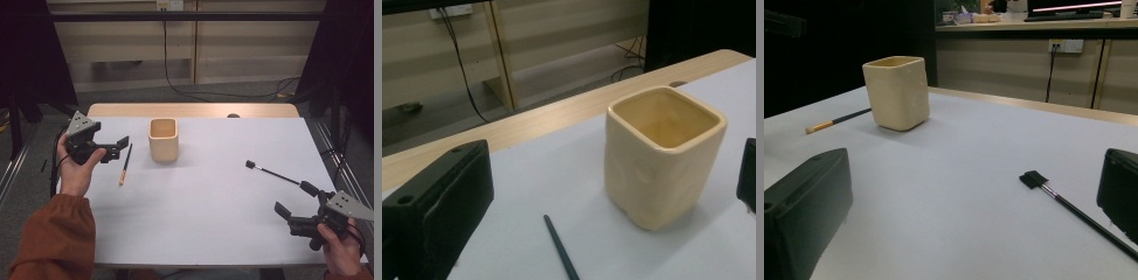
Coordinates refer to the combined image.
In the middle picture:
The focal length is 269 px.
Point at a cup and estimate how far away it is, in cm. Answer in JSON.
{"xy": [662, 153], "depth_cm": 19.4}
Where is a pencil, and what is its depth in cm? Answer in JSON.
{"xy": [565, 261], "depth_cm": 24.0}
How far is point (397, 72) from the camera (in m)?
1.14
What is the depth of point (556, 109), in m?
0.47
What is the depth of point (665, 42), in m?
1.45
